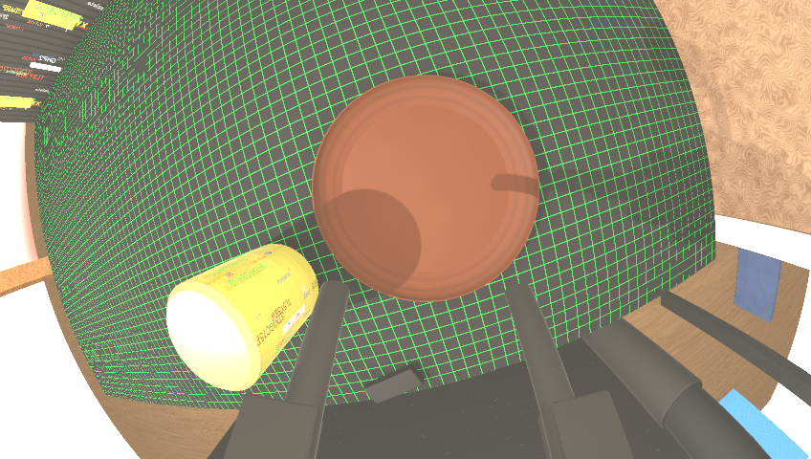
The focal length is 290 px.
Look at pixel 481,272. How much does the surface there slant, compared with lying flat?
about 28 degrees
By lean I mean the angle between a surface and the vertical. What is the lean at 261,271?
about 0 degrees
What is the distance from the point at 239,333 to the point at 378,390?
about 16.0 cm
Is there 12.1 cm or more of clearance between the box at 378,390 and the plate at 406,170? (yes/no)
no
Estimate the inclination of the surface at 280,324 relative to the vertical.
about 0 degrees
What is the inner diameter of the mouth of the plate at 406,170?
about 16.8 cm
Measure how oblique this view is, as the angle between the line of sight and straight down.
about 10 degrees
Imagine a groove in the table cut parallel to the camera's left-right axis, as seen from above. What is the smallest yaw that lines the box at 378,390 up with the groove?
about 33 degrees
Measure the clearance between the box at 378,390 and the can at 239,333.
about 8.6 cm
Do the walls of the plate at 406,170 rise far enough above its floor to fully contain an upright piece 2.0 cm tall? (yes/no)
no
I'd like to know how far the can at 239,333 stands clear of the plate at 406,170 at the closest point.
about 2.6 cm
